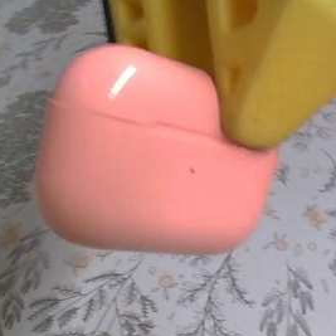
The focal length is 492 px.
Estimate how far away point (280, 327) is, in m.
0.323
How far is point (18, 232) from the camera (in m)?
0.383
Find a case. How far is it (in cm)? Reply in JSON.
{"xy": [153, 168], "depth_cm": 10.2}
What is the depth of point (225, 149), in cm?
11.0
